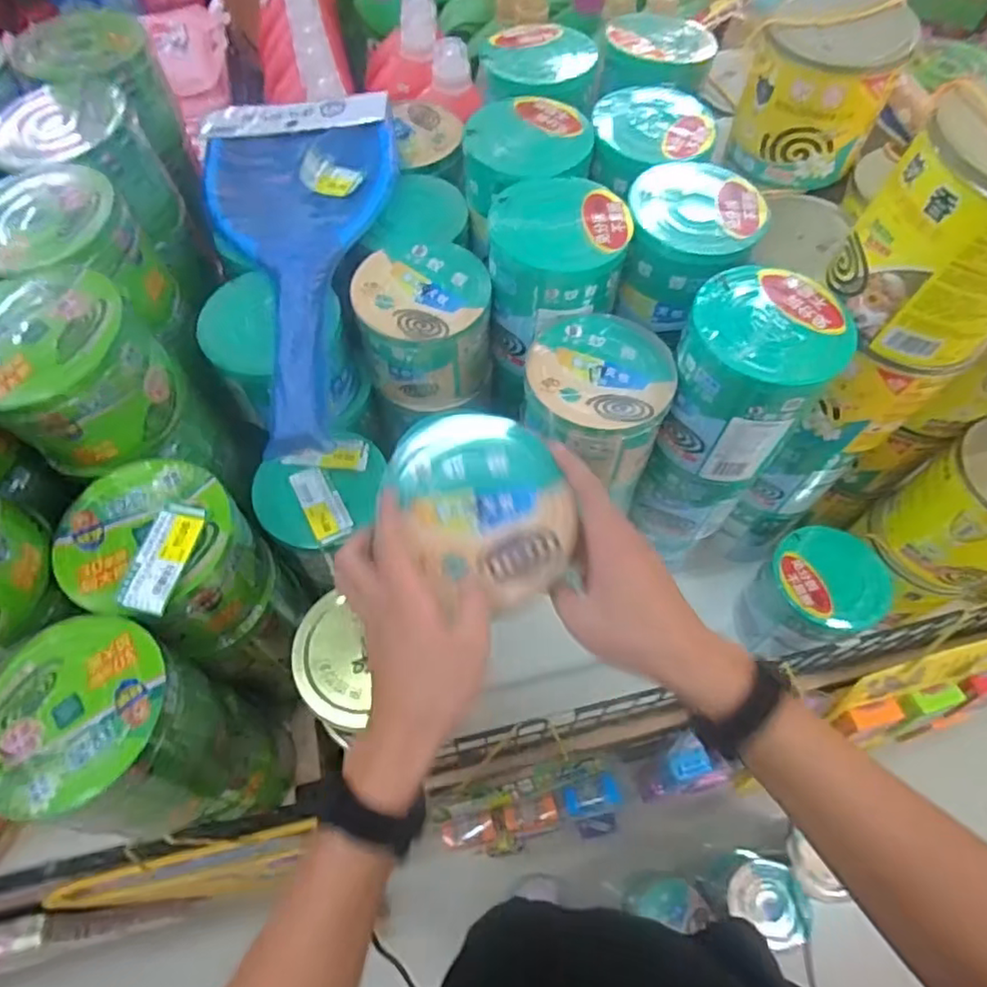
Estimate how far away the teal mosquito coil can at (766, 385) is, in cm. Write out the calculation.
Opposite edges: (813, 279), (666, 456)
Actual size ~ 21.6 cm
Size in pixels = sqrt((813 - 666)**2 + (456 - 279)**2) = 230 px
Focal length ~ 620 px
Distance from the camera = focal length * actual size / size in pixels = 620 * 21.6 / 230 = 58.2 cm
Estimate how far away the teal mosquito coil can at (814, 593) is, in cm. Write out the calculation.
Opposite edges: (736, 603), (893, 603)
Actual size ~ 20.2 cm
Size in pixels = 893 - 736 = 157 px
Distance from the camera = focal length * actual size / size in pixels = 620 * 20.2 / 157 = 79.8 cm
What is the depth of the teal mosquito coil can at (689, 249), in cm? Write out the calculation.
Opposite edges: (725, 168), (628, 318)
Actual size ~ 18.2 cm
Size in pixels = sqrt((725 - 628)**2 + (318 - 168)**2) = 179 px
Distance from the camera = focal length * actual size / size in pixels = 620 * 18.2 / 179 = 63.0 cm
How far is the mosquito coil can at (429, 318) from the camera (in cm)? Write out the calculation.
Opposite edges: (420, 244), (420, 414)
Actual size ~ 18.1 cm
Size in pixels = 414 - 244 = 170 px
Distance from the camera = focal length * actual size / size in pixels = 620 * 18.1 / 170 = 66.0 cm
